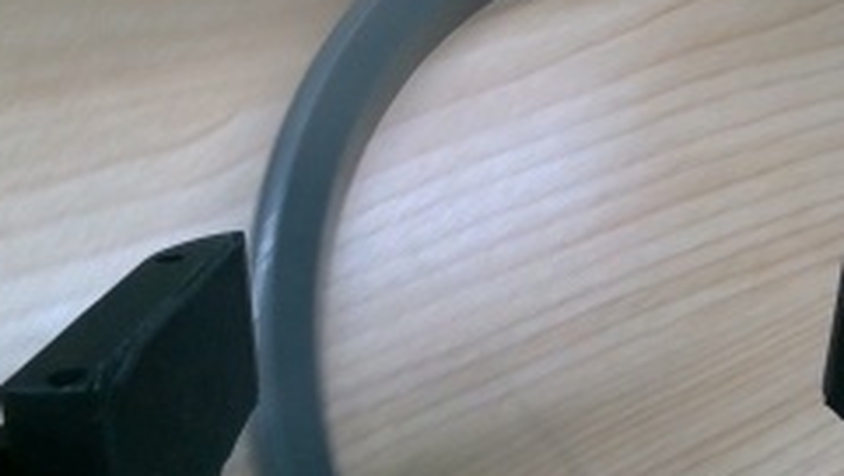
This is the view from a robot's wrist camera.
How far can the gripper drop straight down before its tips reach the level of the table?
I'd estimate 4.4 cm.
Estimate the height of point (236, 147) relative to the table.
Its height is 0.0 cm.
